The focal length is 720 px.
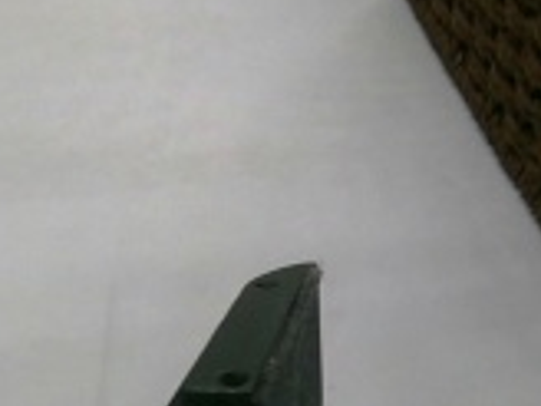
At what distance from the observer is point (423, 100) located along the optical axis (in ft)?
0.88

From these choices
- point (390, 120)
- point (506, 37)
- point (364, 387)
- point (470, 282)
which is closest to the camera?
point (364, 387)

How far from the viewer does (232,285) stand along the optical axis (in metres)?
0.20

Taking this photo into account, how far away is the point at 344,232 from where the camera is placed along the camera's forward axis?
21.6cm

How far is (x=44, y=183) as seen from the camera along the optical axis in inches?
9.04

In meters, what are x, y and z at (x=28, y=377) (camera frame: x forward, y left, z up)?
(0.180, 0.057, -0.042)

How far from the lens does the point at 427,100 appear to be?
0.27 m

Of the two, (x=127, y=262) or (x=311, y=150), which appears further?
(x=311, y=150)

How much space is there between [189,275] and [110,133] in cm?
6.7

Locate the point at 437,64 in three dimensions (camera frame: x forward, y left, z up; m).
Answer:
(0.285, -0.067, 0.055)

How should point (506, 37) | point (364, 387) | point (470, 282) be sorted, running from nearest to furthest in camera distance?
point (364, 387) → point (470, 282) → point (506, 37)

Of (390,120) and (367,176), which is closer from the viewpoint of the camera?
(367,176)

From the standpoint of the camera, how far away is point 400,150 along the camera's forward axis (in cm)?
24.5

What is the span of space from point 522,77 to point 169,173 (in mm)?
115

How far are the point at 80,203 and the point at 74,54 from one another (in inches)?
3.13

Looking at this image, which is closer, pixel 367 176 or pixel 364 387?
pixel 364 387

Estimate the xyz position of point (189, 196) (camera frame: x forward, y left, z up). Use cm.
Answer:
(22.7, 2.3, 0.2)

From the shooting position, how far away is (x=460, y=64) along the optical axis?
26.7 centimetres

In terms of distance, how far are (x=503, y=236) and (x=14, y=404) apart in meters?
0.14

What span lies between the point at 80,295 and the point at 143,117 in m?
0.08

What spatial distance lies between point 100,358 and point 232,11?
17.2 centimetres

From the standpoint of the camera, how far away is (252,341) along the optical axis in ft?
0.27

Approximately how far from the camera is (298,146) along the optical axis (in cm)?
24.6
